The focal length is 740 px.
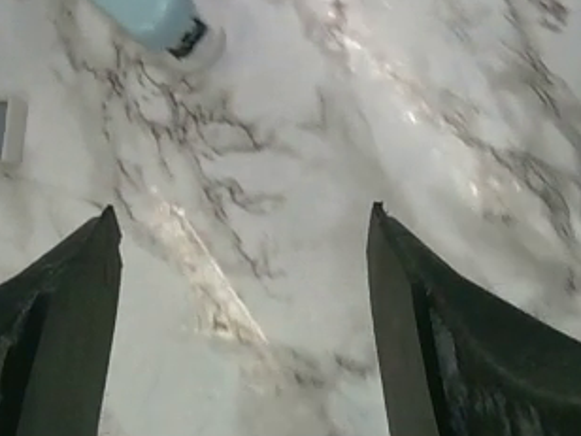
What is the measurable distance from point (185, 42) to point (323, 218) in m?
0.098

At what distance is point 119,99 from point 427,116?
0.469 ft

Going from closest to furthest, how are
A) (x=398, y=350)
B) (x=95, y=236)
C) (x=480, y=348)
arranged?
(x=480, y=348) → (x=398, y=350) → (x=95, y=236)

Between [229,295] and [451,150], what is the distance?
0.367ft

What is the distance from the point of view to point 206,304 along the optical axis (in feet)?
1.066

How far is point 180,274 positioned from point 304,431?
0.275ft

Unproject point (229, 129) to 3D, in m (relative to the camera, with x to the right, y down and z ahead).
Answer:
(-0.027, -0.040, 0.329)

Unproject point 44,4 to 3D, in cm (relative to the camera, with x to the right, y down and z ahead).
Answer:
(-12.4, -10.7, 36.0)

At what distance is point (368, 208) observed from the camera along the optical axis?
31.0 centimetres

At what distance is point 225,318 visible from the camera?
1.057 feet

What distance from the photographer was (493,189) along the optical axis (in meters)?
0.298

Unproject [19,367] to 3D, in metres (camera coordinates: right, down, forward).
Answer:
(-0.032, 0.017, 0.087)

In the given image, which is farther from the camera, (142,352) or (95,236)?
(142,352)

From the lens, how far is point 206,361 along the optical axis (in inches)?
12.70

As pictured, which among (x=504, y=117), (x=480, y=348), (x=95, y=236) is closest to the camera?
(x=480, y=348)

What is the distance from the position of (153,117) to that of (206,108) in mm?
26

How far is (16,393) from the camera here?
0.086 m

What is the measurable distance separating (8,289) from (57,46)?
0.277 meters

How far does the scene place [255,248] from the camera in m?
0.321

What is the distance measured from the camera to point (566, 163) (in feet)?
0.956

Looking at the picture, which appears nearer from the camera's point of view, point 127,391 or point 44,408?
point 44,408

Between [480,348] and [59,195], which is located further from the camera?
[59,195]

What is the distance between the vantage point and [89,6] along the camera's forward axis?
1.158 feet
